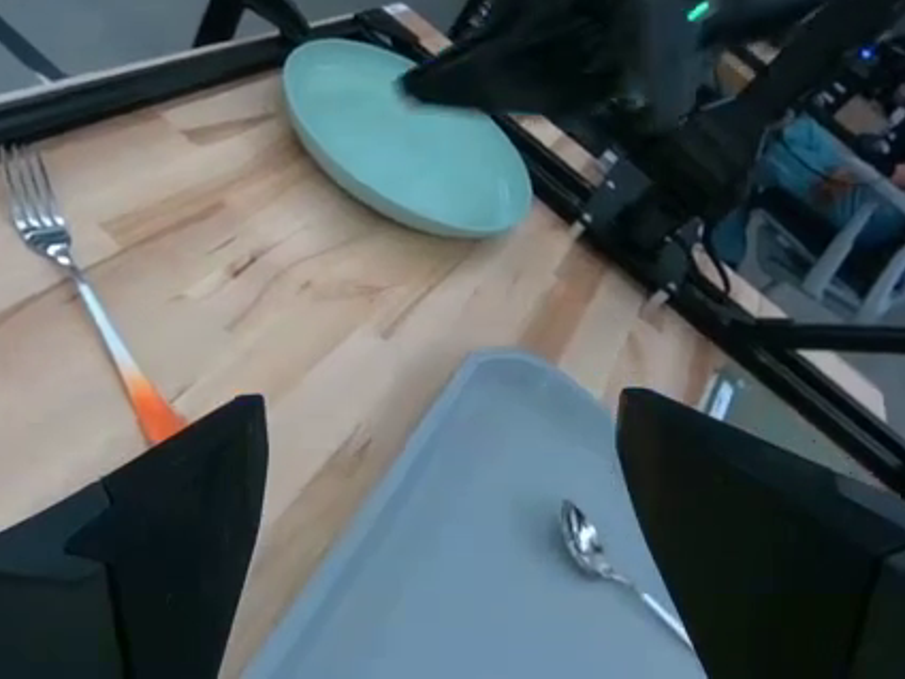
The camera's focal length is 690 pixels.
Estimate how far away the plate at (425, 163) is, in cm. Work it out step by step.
Physical span ≈ 24.5 cm
Opposite edges: (286, 60), (515, 225)
Apparent span = √((515 - 286)² + (225 - 60)²) = 282 px
Distance = focal length · physical span / apparent span = 690 · 24.5 / 282 = 59.9 cm
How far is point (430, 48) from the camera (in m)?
0.824
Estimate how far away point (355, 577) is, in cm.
35.2
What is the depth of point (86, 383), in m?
0.352
